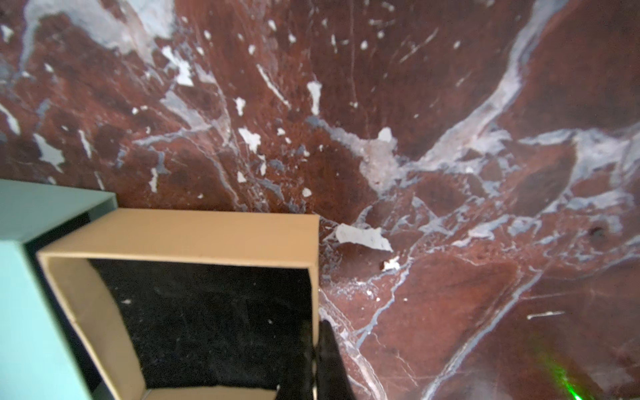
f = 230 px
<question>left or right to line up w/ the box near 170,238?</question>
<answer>left</answer>
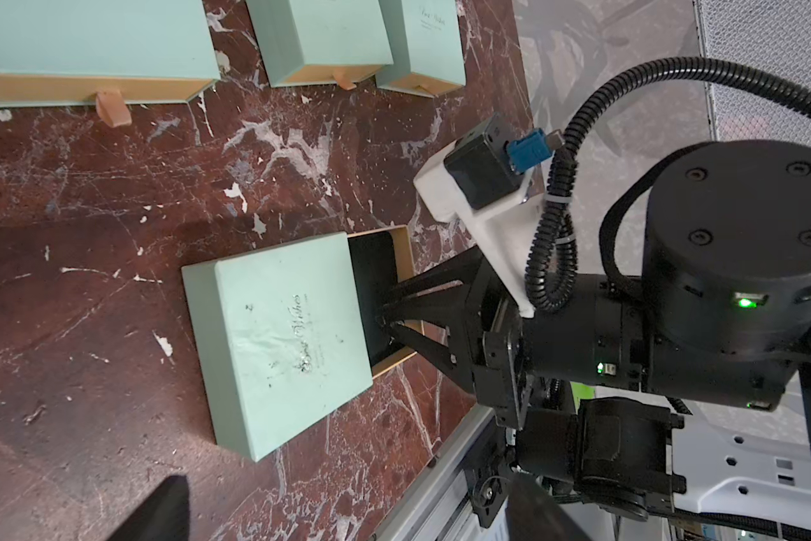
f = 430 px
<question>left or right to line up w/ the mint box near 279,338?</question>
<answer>left</answer>
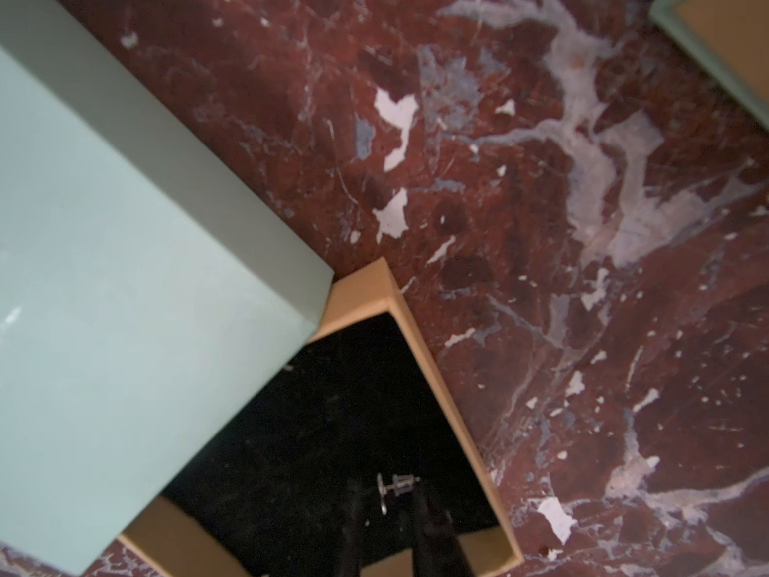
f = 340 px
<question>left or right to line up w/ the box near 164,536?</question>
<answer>left</answer>
